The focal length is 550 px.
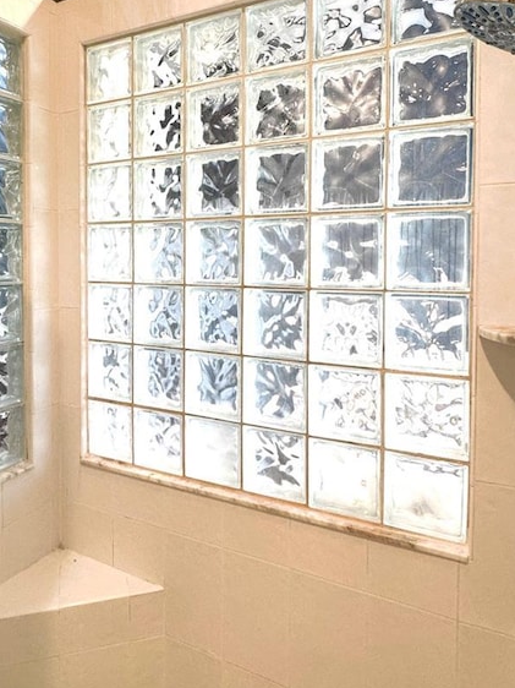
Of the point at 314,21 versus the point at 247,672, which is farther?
the point at 247,672

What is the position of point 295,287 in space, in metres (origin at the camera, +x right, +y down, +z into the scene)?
(0.09, -0.14, 1.31)

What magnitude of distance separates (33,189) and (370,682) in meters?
1.48

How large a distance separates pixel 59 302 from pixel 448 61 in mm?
1211

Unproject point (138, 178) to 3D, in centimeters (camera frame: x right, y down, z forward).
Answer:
(-33, -47, 147)

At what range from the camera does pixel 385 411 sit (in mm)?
1268

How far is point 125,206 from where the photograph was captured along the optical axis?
1.49 meters

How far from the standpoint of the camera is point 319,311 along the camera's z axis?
4.26ft

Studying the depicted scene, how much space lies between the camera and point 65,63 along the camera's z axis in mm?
1495

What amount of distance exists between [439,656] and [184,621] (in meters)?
0.64

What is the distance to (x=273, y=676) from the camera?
4.70 feet

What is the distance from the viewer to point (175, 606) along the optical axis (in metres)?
1.54

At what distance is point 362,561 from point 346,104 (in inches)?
40.4

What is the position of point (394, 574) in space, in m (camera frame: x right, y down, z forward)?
(0.29, 0.49, 1.28)

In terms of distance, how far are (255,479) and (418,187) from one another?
805mm

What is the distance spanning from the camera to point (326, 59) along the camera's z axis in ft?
3.94

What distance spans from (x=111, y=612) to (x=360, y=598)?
0.66 m

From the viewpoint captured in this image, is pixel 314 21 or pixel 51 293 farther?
pixel 51 293

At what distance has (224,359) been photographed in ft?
4.68

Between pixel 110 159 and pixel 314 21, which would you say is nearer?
pixel 314 21

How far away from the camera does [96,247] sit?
1560 millimetres
